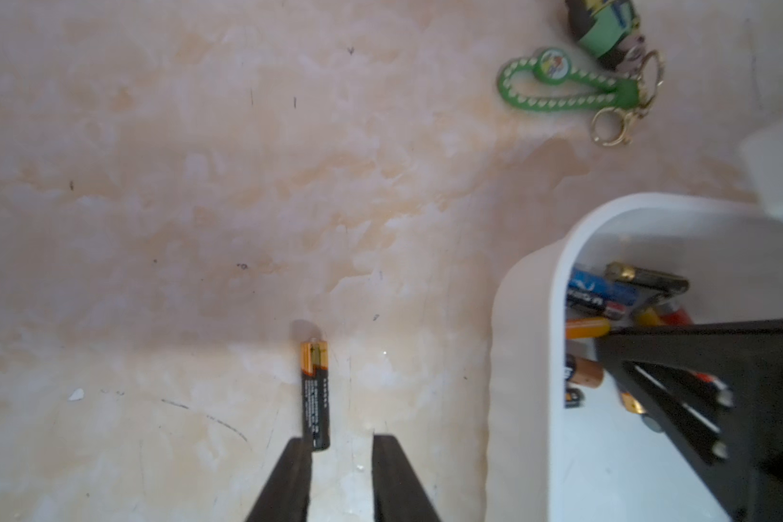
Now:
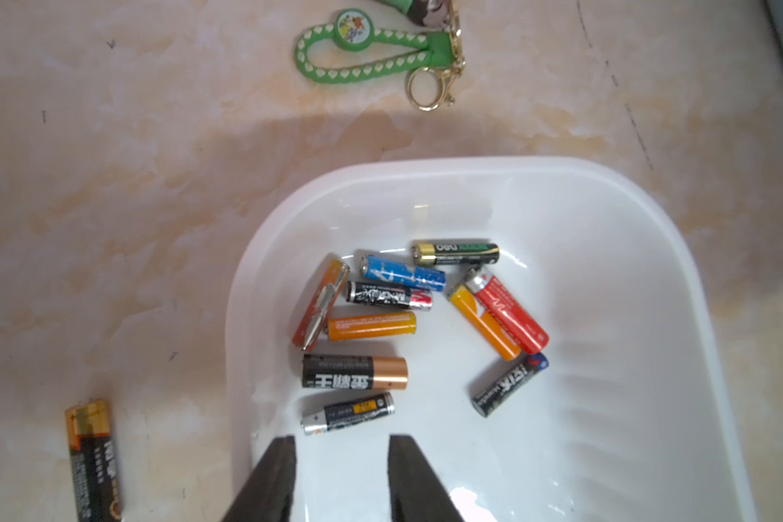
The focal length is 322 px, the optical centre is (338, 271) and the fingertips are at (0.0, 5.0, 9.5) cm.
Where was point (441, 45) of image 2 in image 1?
[628, 91]
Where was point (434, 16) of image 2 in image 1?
[627, 64]
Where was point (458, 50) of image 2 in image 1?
[651, 99]
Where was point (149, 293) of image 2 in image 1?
[362, 262]
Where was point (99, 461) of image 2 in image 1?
[325, 390]
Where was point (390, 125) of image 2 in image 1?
[571, 153]
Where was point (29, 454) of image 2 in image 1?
[259, 373]
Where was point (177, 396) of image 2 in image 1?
[376, 351]
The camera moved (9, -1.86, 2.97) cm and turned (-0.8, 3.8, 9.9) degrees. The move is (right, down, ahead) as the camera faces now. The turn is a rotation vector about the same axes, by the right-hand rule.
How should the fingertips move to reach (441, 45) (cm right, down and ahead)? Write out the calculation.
Same point in image 1: (628, 91)
Lens distortion: small
Without the rotation = (628, 91) rotated by (0.8, -3.8, -9.9) degrees = (561, 51)
Disparity in x = 561 − 441 = 120 px
Pixels from centre = 561 − 338 = 223 px
Depth = (focal length × move right − pixels from centre × move ahead) ÷ disparity = (322 × 9 − 223 × 2.97) ÷ 120 = (2898 − 662.31) ÷ 120 = 2235.69 ÷ 120 = 18.6 cm
Right of the camera ≈ 6.0 cm
Down from the camera ≈ -12.2 cm
From the fingertips = (right, down, depth) − fingertips = (6.0, -12.2, 18.6) − (0.0, 5.0, 9.5) = (6.0, -17.2, 9.1) cm
If I closed now, would that point be between the fingertips? no
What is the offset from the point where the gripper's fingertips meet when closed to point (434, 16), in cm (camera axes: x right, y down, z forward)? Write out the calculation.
Same point in image 1: (627, 64)
Lens distortion: small
Without the rotation = (627, 64) rotated by (0.8, -3.8, -9.9) degrees = (556, 25)
Disparity in x = 556 − 434 = 122 px
Pixels from centre = 556 − 338 = 218 px
Depth = (focal length × move right − pixels from centre × move ahead) ÷ disparity = (322 × 9 − 218 × 2.97) ÷ 122 = (2898 − 647.46) ÷ 122 = 2250.54 ÷ 122 = 18.4 cm
Right of the camera ≈ 5.5 cm
Down from the camera ≈ -13.7 cm
From the fingertips = (right, down, depth) − fingertips = (5.5, -13.7, 18.4) − (0.0, 5.0, 9.5) = (5.5, -18.7, 8.9) cm
If I closed now, would that point be between the fingertips? no
